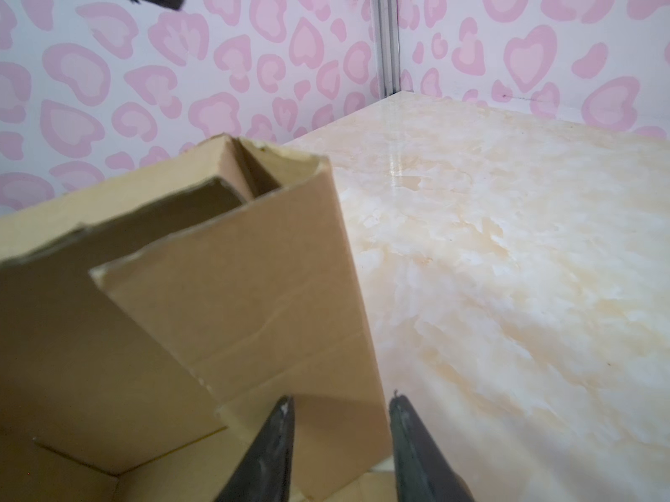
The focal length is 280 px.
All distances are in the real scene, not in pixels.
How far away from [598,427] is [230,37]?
0.619 m

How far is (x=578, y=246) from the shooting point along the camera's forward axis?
8.73 inches

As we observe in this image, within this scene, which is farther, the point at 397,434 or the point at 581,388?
the point at 581,388

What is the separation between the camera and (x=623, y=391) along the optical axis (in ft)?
0.491

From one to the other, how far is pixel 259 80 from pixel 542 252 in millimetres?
523

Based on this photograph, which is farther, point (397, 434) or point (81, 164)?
point (81, 164)

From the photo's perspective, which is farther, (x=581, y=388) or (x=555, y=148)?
(x=555, y=148)

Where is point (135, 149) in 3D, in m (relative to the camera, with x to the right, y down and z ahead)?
(-0.338, -0.161, 0.482)

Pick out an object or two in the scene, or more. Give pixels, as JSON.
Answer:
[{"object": "upright box", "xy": [245, 304]}]

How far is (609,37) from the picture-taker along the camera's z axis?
31.9 cm

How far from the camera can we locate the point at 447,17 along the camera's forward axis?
1.544 feet

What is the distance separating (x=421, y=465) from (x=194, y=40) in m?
0.586

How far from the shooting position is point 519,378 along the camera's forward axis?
165mm

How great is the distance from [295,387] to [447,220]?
0.760 feet

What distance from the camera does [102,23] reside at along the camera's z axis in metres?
0.400

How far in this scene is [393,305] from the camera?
21.9cm

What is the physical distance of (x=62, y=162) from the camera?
44.5 cm

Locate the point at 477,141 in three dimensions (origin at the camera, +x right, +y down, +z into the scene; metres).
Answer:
(0.190, -0.136, 0.373)
